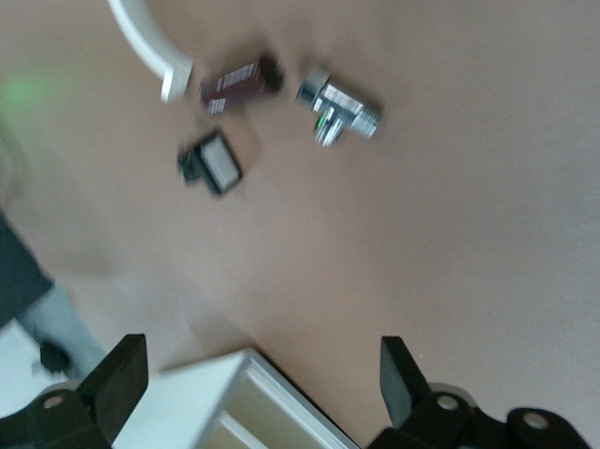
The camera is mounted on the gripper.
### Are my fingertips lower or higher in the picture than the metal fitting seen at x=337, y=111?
Lower.

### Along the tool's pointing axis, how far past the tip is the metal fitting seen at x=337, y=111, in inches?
4.3in.

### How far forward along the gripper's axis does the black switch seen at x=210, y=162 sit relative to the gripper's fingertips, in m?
0.179m.

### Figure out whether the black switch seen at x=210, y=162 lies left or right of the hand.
Left.

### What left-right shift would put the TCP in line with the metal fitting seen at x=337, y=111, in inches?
Right: 1.7in.

